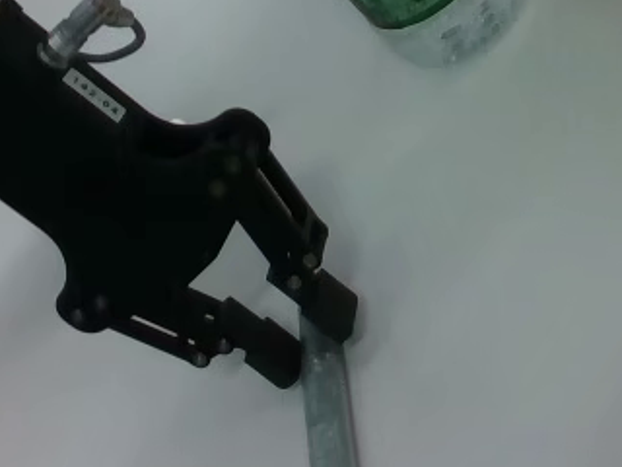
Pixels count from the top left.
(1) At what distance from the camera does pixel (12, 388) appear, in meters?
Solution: Approx. 0.515 m
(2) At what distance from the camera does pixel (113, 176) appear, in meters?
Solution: Approx. 0.343 m
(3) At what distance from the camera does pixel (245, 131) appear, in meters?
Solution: Approx. 0.355 m
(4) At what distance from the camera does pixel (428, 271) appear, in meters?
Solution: Approx. 0.400 m
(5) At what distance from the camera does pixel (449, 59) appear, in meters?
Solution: Approx. 0.449 m
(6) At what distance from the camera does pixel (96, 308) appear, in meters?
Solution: Approx. 0.360 m
